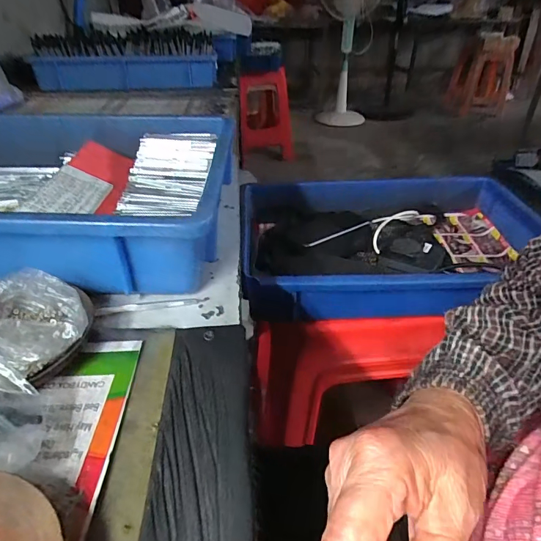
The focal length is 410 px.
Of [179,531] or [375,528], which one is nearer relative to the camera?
[375,528]

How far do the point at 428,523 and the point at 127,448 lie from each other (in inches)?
6.15

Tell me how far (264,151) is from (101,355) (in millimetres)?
2554

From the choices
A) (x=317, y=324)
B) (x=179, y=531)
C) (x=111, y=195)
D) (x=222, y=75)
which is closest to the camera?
(x=179, y=531)

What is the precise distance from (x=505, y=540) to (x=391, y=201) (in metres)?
0.561

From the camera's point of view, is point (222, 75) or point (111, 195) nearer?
point (111, 195)

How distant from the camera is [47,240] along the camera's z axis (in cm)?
30.3

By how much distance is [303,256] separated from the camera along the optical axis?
55.9 centimetres

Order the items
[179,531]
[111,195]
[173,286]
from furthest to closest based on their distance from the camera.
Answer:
[111,195], [173,286], [179,531]

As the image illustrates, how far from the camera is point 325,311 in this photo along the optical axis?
1.674ft

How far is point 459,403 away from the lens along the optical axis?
8.67 inches

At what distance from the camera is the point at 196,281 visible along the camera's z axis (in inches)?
13.64

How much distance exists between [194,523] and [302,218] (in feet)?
1.774

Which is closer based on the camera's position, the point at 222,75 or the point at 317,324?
the point at 317,324

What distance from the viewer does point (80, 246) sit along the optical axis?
12.07 inches

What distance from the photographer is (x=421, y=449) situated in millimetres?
185

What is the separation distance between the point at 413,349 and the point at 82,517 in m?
0.451

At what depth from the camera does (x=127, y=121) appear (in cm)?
51.1

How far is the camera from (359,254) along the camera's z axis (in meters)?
0.643

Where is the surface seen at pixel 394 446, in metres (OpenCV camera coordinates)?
(0.054, 0.076, 0.179)

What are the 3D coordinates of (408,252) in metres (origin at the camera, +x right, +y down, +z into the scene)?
(0.187, -0.024, 0.560)

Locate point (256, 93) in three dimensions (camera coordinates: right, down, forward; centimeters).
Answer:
(-8.9, -116.2, 271.9)

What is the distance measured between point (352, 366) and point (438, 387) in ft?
1.076
